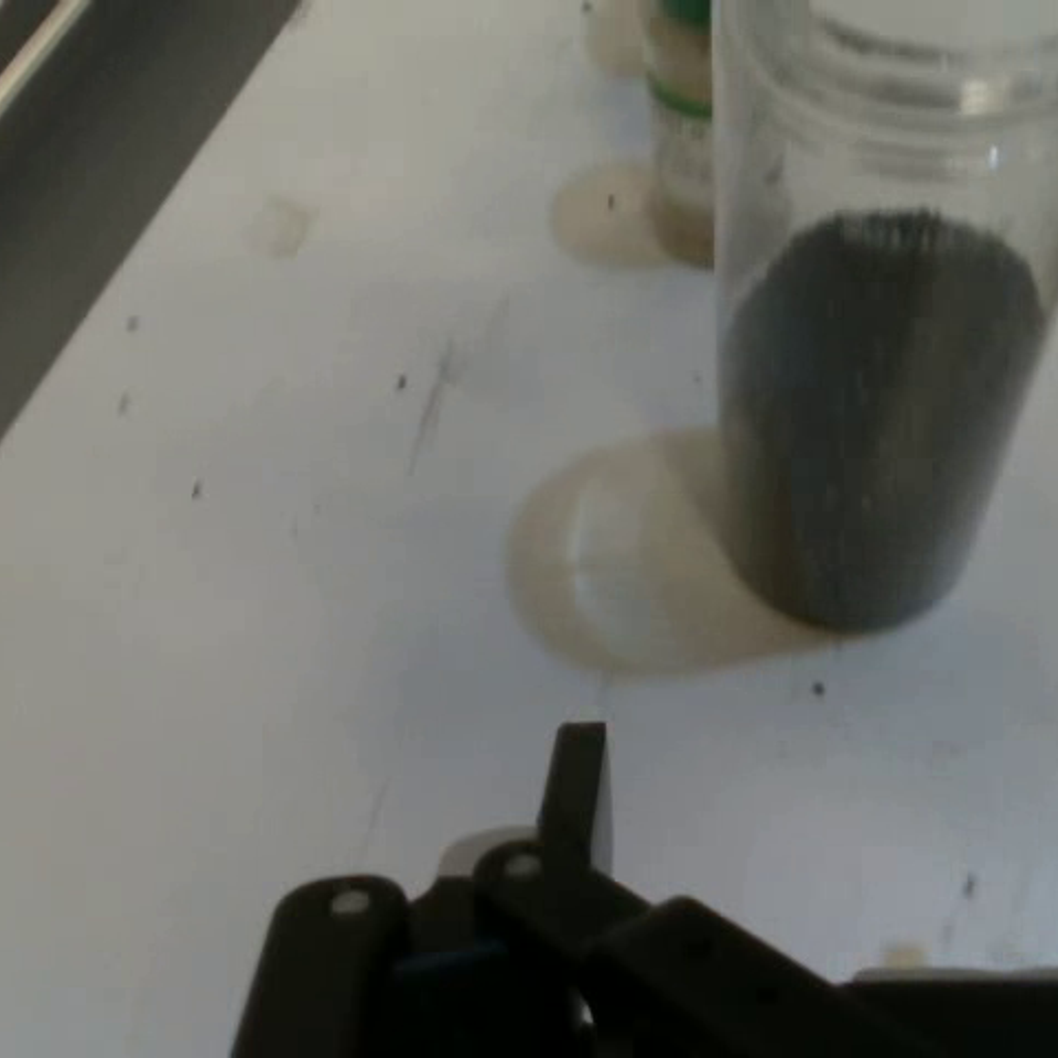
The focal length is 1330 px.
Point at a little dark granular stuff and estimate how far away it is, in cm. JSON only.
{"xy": [878, 358], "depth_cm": 22.7}
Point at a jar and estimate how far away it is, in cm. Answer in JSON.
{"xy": [918, 159], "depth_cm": 18.7}
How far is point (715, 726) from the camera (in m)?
0.317
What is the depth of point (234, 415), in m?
0.368
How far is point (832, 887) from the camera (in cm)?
29.7
